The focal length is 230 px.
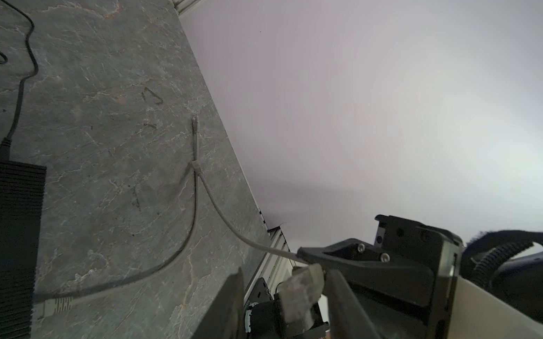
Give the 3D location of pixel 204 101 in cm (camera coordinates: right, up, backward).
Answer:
(-17.6, 17.2, -62.5)

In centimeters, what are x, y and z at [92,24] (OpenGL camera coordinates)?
(-29.3, 22.3, -38.1)

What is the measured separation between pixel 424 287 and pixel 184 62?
0.64 metres

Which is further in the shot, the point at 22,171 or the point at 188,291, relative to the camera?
the point at 188,291

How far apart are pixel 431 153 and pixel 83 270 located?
751 mm

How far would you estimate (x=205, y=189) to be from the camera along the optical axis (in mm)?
505

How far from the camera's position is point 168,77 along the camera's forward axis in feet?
1.70

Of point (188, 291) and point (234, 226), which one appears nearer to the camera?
point (188, 291)

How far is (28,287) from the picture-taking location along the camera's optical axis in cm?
21.0

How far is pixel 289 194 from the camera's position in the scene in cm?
76.2

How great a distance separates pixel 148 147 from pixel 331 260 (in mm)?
369

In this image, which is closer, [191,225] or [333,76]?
[191,225]

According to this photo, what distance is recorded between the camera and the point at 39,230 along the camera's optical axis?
226mm

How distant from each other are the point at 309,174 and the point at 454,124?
0.41 m

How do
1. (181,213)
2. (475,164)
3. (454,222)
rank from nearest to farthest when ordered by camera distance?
(181,213) → (475,164) → (454,222)

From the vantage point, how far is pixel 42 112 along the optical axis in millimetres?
280

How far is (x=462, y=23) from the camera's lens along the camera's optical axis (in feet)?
1.80

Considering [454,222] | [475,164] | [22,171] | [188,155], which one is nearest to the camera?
[22,171]

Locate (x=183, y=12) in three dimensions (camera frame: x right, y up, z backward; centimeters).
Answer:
(-27.4, 46.2, -71.9)

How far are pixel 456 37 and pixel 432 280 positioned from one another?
2.203 ft

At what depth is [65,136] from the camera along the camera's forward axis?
0.29 metres

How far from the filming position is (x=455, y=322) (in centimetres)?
14.6

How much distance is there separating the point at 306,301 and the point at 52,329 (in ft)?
0.88
